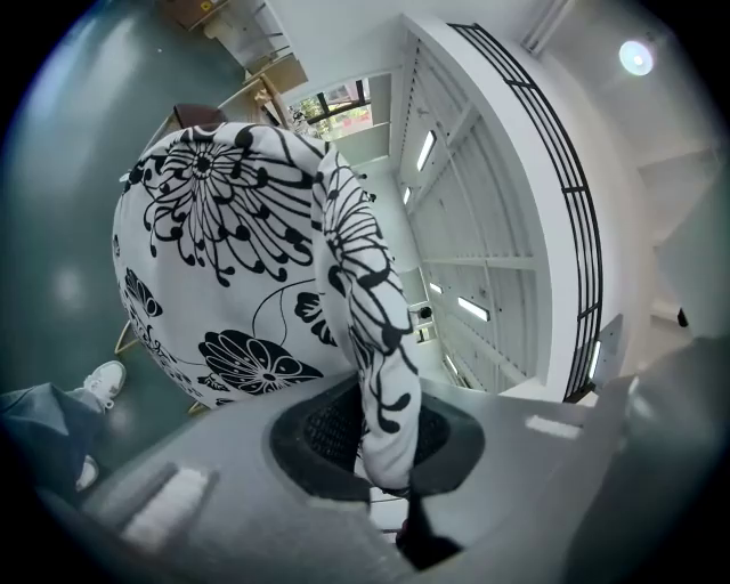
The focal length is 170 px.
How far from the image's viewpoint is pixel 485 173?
1.81 m

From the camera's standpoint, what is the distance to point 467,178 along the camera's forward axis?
225.3cm

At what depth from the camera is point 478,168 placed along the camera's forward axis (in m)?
1.89

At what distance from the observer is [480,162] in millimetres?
1781

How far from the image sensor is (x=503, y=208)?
1755mm

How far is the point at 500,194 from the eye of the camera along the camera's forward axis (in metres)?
1.71

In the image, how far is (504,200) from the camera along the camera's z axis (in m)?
1.67
